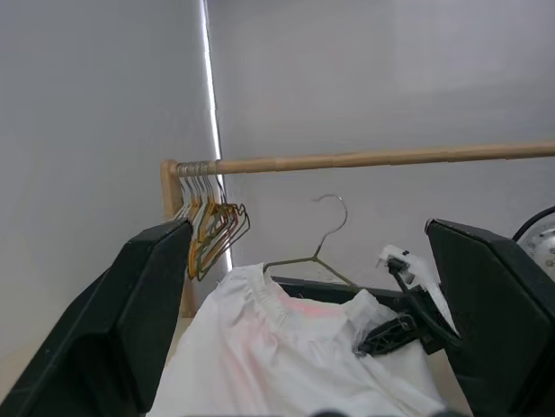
**What's the depth of point (273, 367) in this frame? Round it.**
Its depth is about 0.40 m.

**Work out which of point (223, 236) and point (412, 412) is closer to the camera.**
It's point (412, 412).

**Quick one: depth of point (501, 261)? Round it.**
0.07 m.

**Please compare point (394, 362) and point (167, 236) and say which is nearer to the camera.**
That's point (167, 236).

**depth from camera for point (508, 249)
Round it.**
0.08 m from the camera.

**For the log: distance between point (412, 412) and point (394, 362)? Round it.**
I'd say 0.05 m.

**Tell me the distance between point (508, 249) and point (167, 236). Round it.**
~0.08 m

